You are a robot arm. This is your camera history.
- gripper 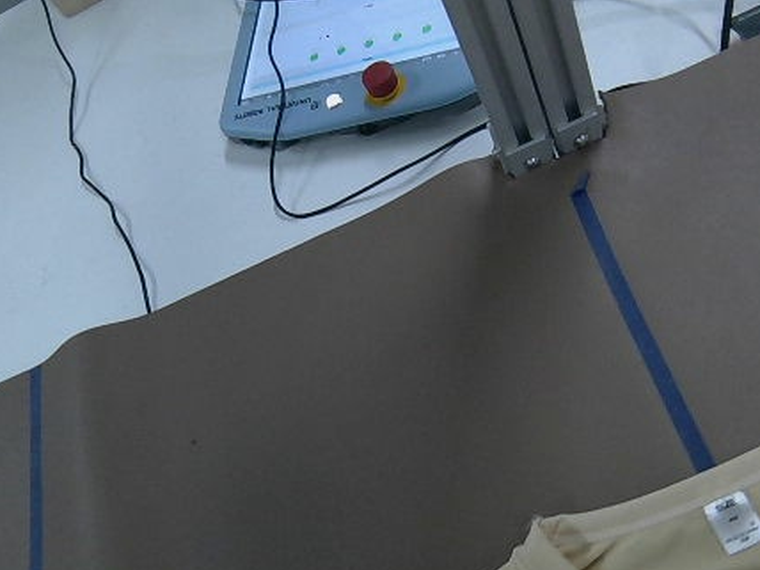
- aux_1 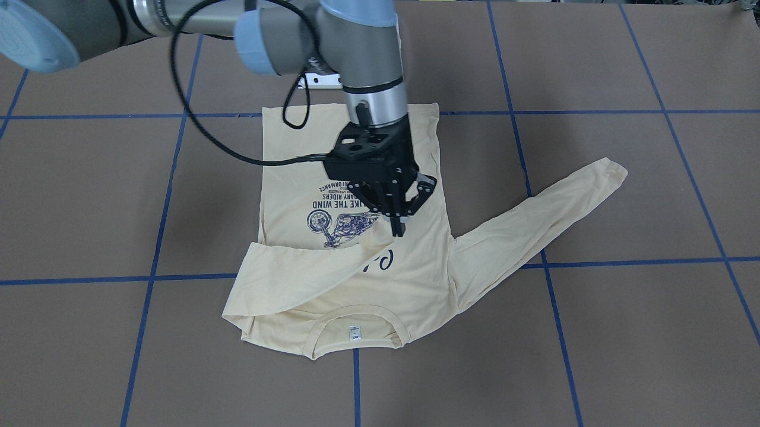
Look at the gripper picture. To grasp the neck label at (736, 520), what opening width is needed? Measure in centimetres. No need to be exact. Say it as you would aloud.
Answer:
two centimetres
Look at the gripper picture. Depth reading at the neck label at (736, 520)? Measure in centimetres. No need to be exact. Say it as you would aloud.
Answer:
thirty-nine centimetres
